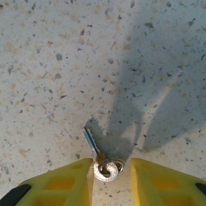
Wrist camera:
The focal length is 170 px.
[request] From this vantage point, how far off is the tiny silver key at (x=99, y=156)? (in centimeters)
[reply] 9.7 centimetres.
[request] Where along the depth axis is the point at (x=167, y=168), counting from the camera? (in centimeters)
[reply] 7.5 centimetres.
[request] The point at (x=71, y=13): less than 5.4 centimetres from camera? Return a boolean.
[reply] False
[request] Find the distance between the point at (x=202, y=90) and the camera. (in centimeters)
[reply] 8.8 centimetres.
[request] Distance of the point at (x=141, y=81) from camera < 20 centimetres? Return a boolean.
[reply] True
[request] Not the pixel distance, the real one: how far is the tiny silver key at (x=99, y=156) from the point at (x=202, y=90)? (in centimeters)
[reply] 6.7 centimetres.
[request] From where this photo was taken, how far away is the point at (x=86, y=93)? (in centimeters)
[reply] 9.4 centimetres.
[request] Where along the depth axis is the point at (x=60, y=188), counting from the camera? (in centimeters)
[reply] 7.4 centimetres.
